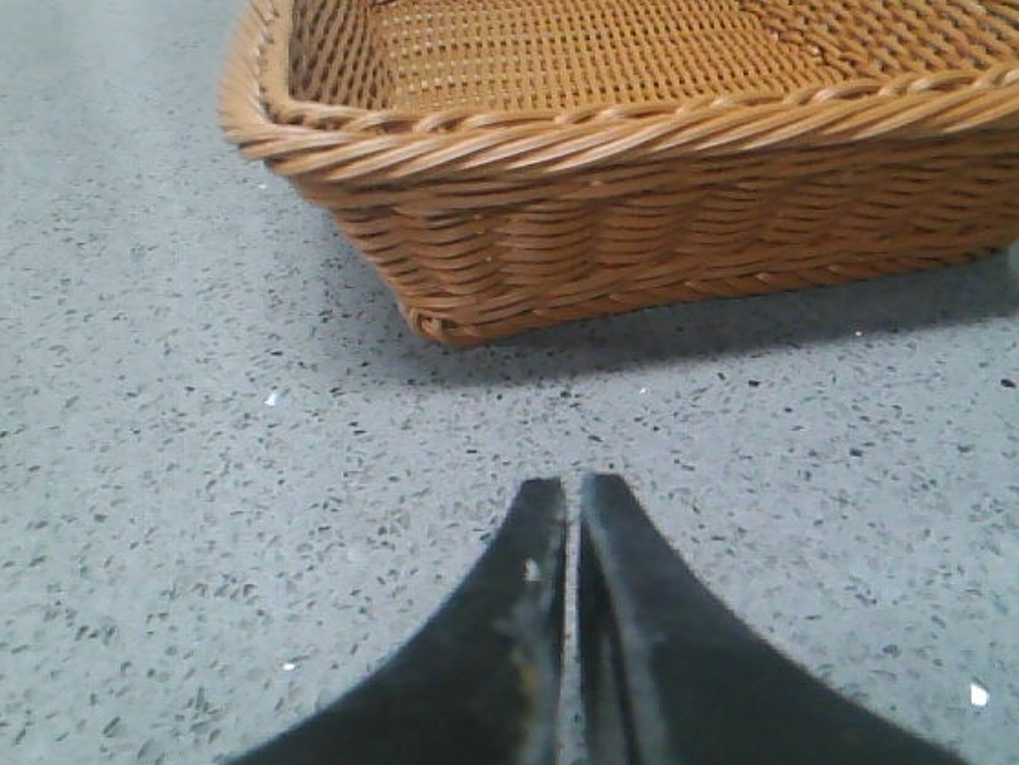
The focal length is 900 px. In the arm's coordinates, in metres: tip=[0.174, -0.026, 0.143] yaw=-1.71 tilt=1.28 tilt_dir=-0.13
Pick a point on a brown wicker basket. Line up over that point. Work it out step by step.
Brown wicker basket: pixel (676, 199)
Going straight down, the gripper lands at: (556, 738)
Offset right in the image ≈ 0.023 m
Offset up in the image ≈ 0.094 m
Image right, in the arm's axes = (cos(yaw), sin(yaw)) = (cos(-1.71), sin(-1.71)) = (-0.139, -0.990)
Image up, in the arm's axes = (-sin(yaw), cos(yaw)) = (0.990, -0.139)
Move = offset right · image right + offset up · image up = 0.023 · (-0.139, -0.990) + 0.094 · (0.990, -0.139) = (0.090, -0.036) m
New position = tip + move = (0.174, -0.026) + (0.090, -0.036) = (0.264, -0.062) m
Distance to move = √(0.090² + (-0.036)²) = 0.097 m
Lined up already (within 0.02 m)? 0.097 ≥ 0.02, so no
